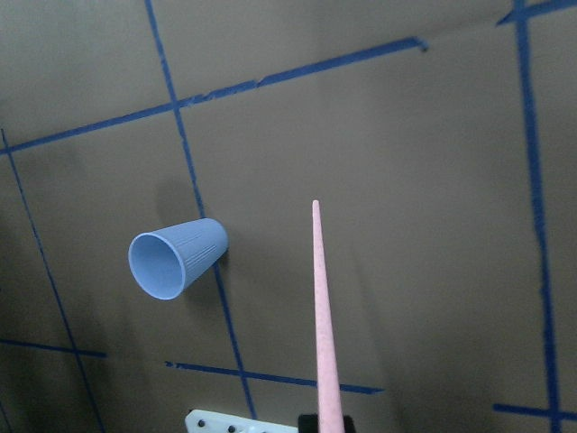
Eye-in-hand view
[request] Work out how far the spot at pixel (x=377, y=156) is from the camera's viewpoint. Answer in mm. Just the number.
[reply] 417
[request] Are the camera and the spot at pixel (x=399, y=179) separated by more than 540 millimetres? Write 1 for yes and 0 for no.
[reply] 0
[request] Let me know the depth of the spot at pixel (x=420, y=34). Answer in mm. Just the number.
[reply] 370
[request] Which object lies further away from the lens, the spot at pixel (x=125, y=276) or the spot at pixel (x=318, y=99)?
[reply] spot at pixel (x=125, y=276)
